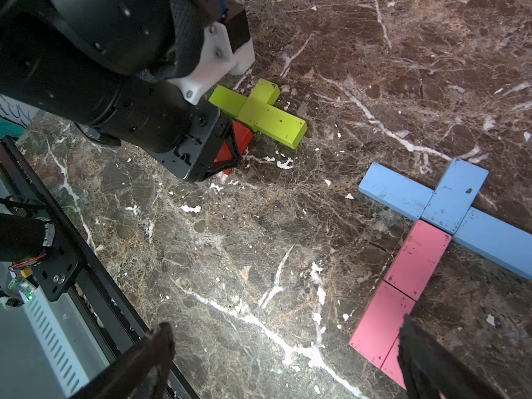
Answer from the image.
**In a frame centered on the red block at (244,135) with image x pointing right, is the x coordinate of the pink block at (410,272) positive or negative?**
Positive.

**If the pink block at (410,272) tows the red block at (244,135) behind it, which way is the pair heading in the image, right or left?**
Right.

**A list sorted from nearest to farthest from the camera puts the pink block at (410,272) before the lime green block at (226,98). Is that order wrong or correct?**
Correct.

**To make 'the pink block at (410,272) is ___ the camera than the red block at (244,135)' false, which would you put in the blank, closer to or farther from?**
Farther from.

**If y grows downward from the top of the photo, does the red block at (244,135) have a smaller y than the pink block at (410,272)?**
Yes.

